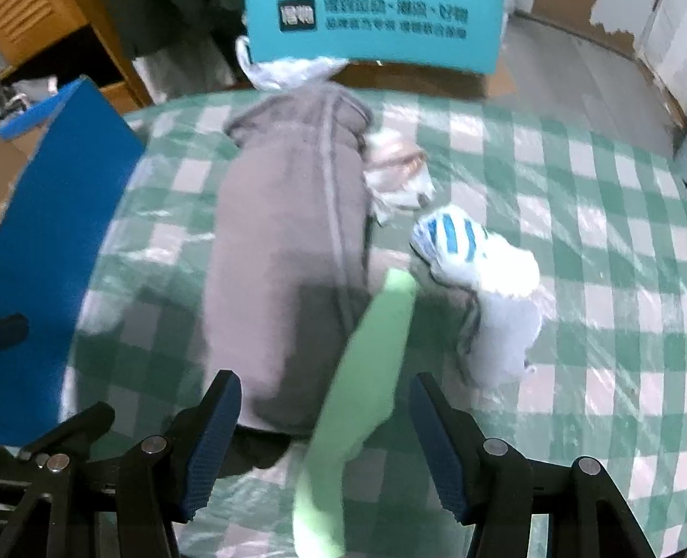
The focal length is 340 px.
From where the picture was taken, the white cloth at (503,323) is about 183 millimetres away.
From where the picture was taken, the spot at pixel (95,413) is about 111 millimetres away.
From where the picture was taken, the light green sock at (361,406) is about 175 millimetres away.
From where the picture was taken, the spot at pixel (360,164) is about 193 millimetres away.
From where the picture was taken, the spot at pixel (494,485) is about 61 millimetres away.
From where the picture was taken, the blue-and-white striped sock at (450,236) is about 201 millimetres away.
